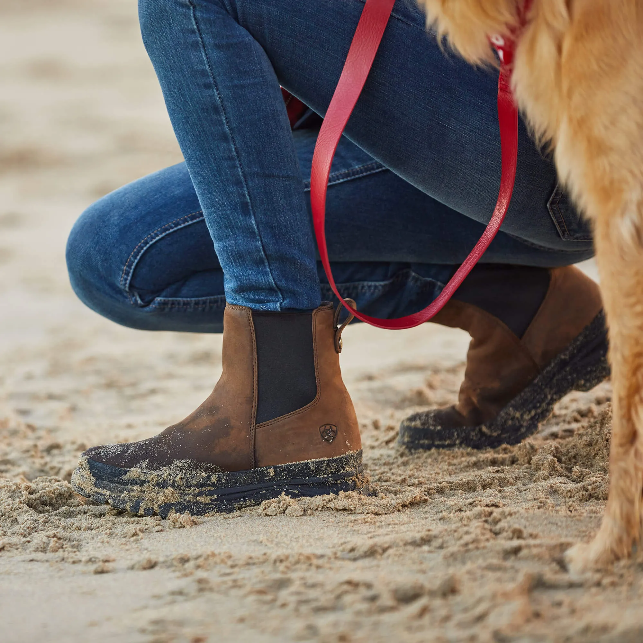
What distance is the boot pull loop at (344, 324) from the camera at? 1098 millimetres
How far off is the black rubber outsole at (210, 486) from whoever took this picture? 1064 millimetres
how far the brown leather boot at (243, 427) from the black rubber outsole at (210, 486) 67 millimetres
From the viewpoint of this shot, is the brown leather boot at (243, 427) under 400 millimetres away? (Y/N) N
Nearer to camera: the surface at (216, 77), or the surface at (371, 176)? the surface at (216, 77)
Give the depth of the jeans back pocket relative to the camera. 1121 millimetres
